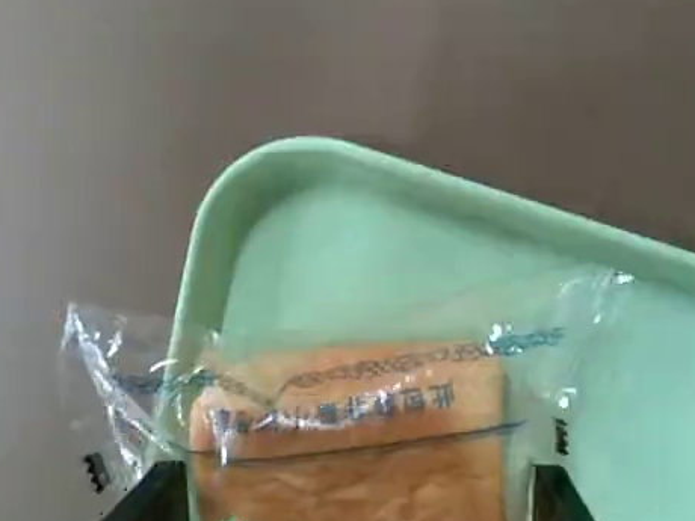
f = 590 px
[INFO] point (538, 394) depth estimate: 15 centimetres
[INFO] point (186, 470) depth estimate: 14 centimetres
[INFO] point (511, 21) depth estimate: 15 centimetres
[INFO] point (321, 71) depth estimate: 16 centimetres
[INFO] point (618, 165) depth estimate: 14 centimetres
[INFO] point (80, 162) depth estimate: 18 centimetres
